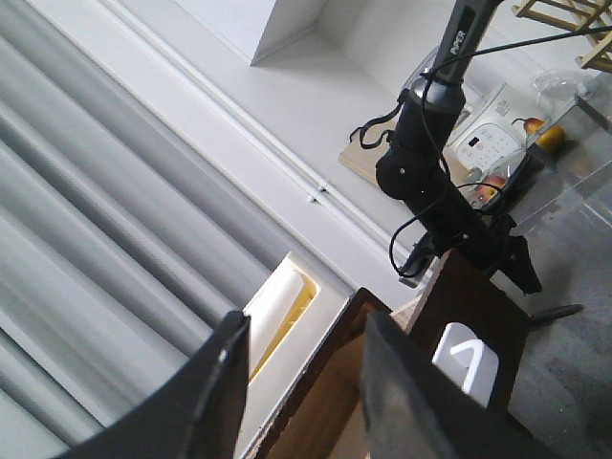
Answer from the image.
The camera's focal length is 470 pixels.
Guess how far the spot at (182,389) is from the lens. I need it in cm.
7.7
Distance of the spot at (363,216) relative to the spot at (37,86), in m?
0.834
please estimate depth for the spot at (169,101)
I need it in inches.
48.4
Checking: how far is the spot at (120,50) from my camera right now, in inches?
49.5
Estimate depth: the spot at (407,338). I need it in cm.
9.7
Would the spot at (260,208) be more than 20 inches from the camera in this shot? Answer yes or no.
Yes.
